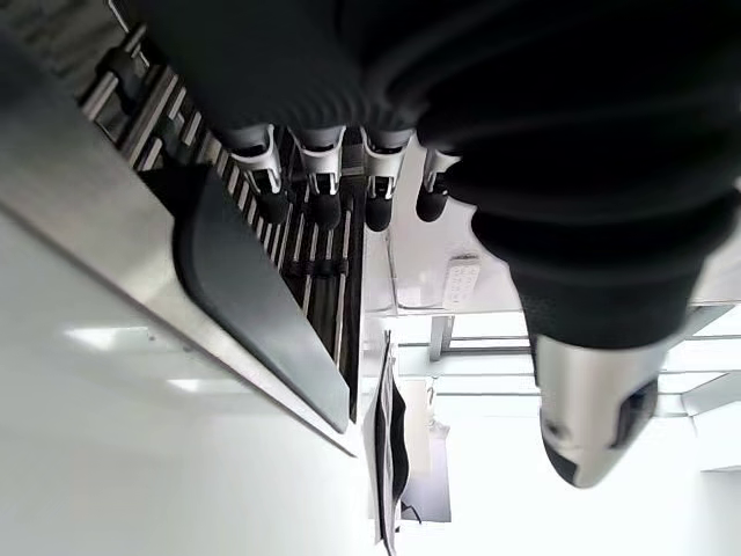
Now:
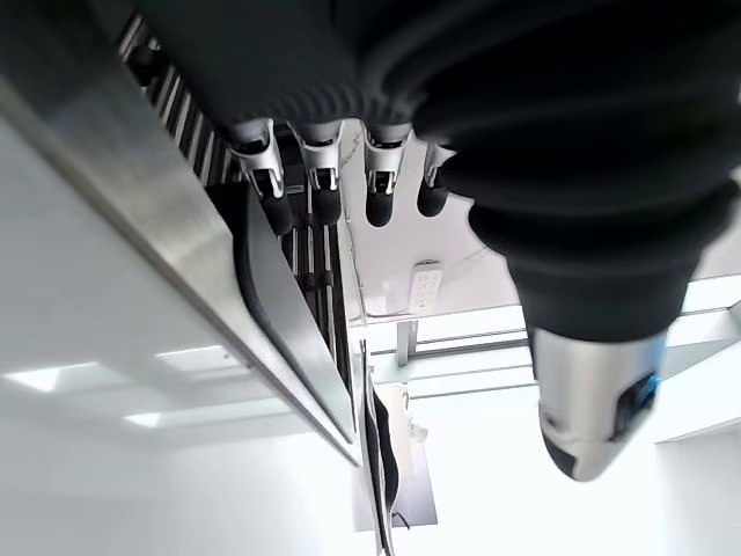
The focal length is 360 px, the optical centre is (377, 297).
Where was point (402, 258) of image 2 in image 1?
[438, 251]
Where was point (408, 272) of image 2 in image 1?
[444, 265]
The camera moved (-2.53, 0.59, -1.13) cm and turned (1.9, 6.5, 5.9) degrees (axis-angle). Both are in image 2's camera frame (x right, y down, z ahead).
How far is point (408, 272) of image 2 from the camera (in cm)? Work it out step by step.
In image 1: (444, 265)
Lens distortion: small
With the camera's turn undone = (444, 265) rotated by (-1.9, -6.5, -5.9) degrees = (399, 273)
Shift in x = 399 - 408 = -9 px, too small to triangulate
Depth by eye ≈ 91.2 cm
